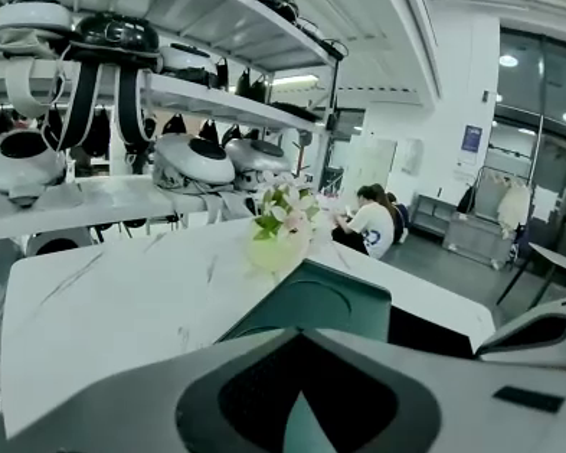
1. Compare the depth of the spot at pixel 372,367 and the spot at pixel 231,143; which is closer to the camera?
spot at pixel 372,367
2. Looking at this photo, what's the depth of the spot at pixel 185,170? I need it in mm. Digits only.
837
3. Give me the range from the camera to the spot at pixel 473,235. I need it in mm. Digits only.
2826
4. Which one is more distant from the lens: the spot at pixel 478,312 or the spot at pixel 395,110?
spot at pixel 395,110
